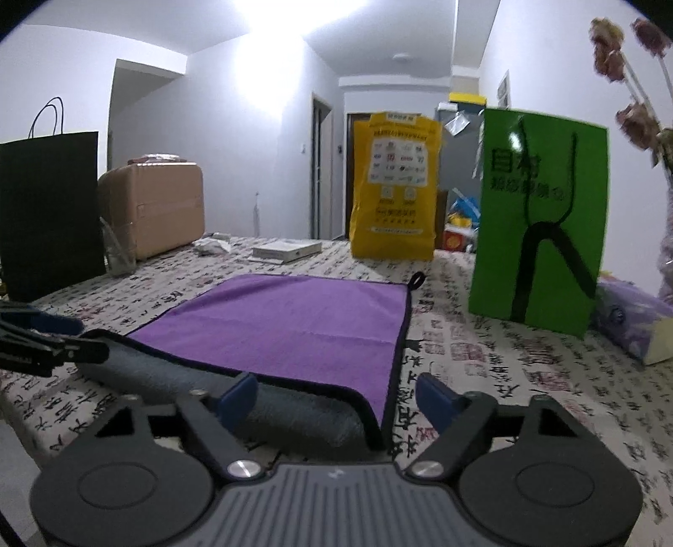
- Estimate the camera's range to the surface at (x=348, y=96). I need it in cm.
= 417.1
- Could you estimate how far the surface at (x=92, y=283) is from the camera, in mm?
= 484
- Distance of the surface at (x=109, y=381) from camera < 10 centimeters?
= no
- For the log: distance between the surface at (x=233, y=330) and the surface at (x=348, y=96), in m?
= 5.081
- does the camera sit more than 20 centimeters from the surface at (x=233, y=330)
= yes
